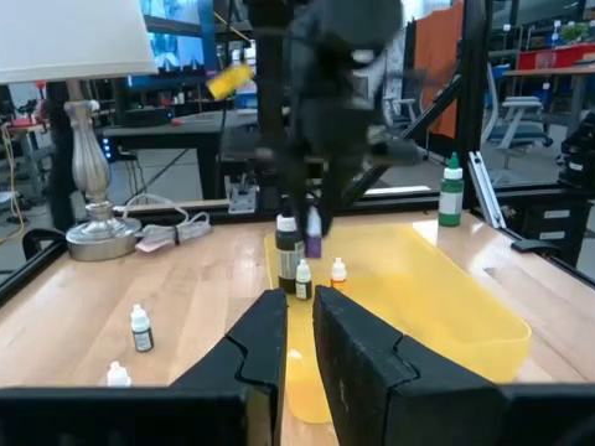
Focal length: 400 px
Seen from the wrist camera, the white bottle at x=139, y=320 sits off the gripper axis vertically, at 0.170 metres down.
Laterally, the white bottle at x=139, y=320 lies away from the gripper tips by 0.129 metres left.
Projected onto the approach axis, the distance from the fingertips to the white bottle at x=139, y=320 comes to 0.249 metres.
